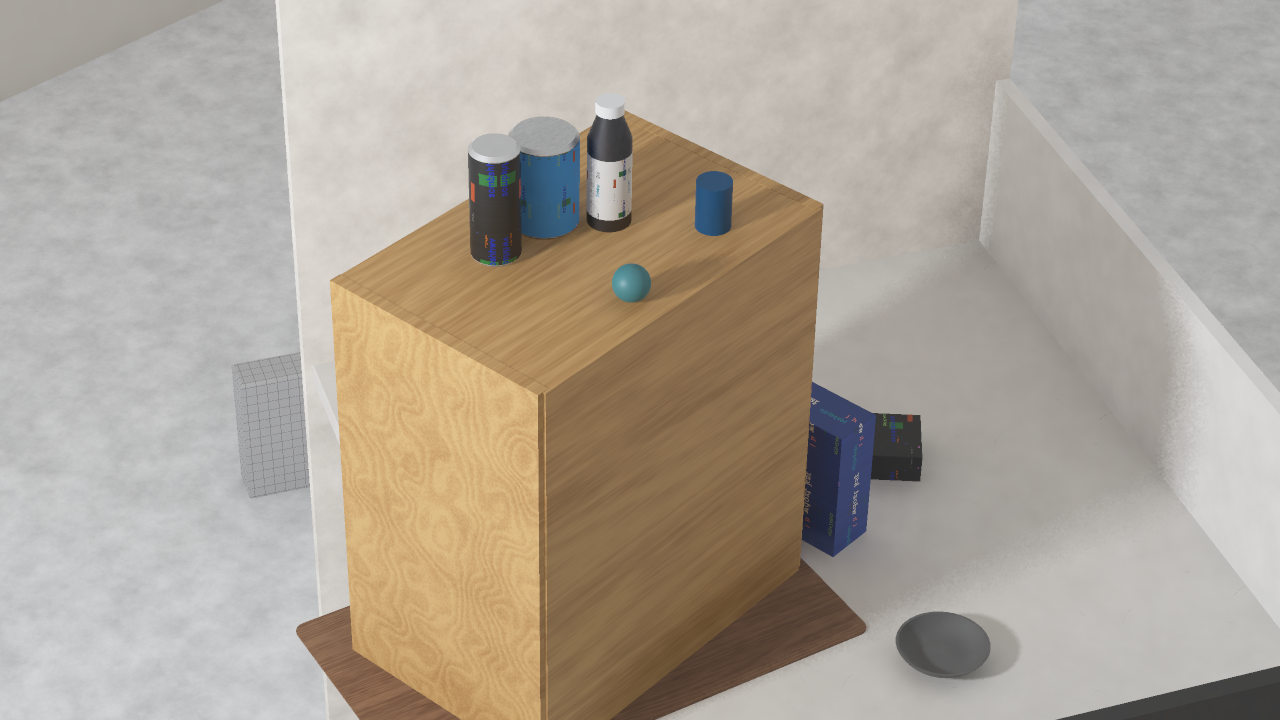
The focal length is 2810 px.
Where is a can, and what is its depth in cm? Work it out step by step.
Position in the image: (548, 176)
Edges: (541, 116), (558, 237)
Size in the image = √((558 - 541)² + (237 - 116)²) = 122 px
Real size ≈ 12.7 cm
Depth = focal length × real size / size in the image = 2810 × 12.7 / 122 = 292.5 cm
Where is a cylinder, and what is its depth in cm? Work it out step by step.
Position in the image: (713, 203)
Edges: (714, 171), (714, 235)
Size in the image = 235 - 171 = 64 px
Real size ≈ 6.7 cm
Depth = focal length × real size / size in the image = 2810 × 6.7 / 64 = 294.2 cm
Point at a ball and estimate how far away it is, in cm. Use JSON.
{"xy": [631, 283], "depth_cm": 281.4}
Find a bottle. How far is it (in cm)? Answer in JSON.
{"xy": [609, 166], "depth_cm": 289.2}
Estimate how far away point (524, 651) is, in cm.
293.5
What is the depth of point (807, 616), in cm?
322.5
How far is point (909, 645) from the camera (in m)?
3.180
